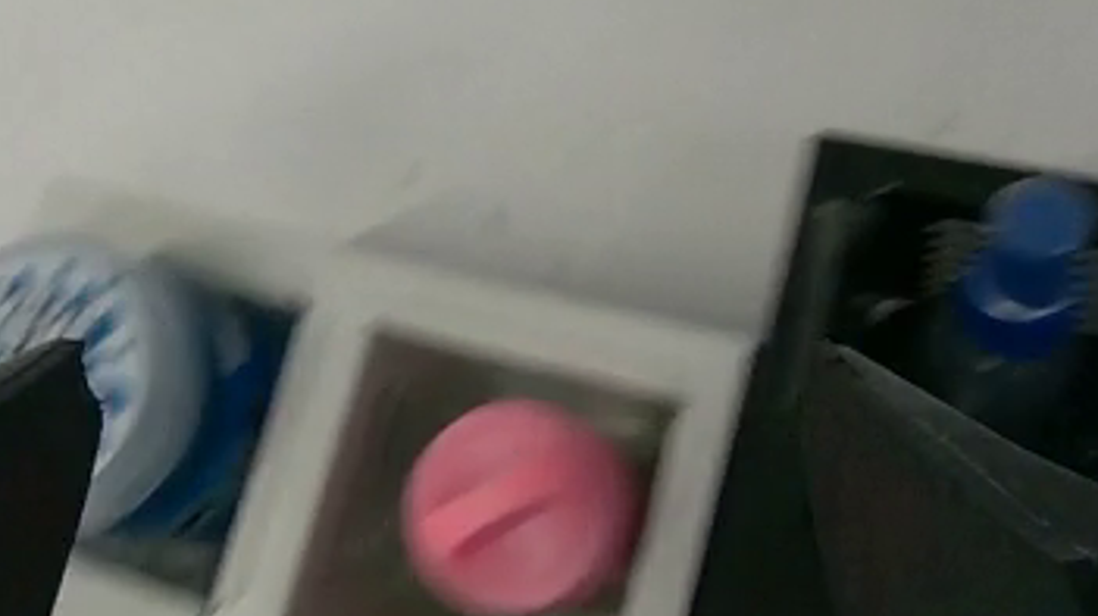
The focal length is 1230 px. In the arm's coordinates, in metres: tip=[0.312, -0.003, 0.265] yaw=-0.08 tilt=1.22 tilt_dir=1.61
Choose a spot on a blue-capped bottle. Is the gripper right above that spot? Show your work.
Blue-capped bottle: pixel (1008, 317)
Spot straight below the gripper: (633, 480)
Error right in the picture ~ 0.076 m
Error up in the picture ~ 0.031 m
Picture right, in the arm's axes = (cos(yaw), sin(yaw)) = (cos(-0.08), sin(-0.08)) = (0.997, -0.080)
Picture up, in the arm's axes = (-sin(yaw), cos(yaw)) = (0.080, 0.997)
Move = error right * picture right + error up * picture up = 0.076 * (0.997, -0.080) + 0.031 * (0.080, 0.997) = (0.078, 0.025) m
Target = tip + move = (0.312, -0.003) + (0.078, 0.025) = (0.390, 0.022) m
Distance to move = sqrt(0.078**2 + 0.025**2) = 0.082 m
Lined up (within 0.02 m)? 0.082 >= 0.02, so no
